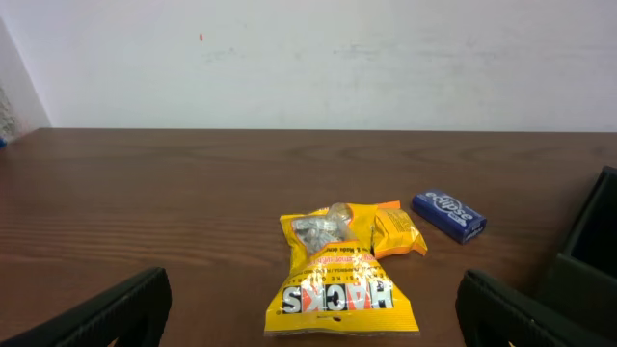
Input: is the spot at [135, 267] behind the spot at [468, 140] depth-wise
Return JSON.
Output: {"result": false}
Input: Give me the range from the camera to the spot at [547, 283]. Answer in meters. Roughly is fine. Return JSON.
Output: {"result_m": 0.25}
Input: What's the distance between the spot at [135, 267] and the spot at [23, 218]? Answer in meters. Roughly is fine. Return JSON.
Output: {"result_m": 0.19}
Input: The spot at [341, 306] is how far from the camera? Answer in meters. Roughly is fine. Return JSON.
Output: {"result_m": 0.24}
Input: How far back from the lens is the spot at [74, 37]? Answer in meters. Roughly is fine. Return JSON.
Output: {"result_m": 0.54}
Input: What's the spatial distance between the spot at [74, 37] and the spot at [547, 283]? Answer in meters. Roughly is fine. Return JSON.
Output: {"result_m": 0.75}
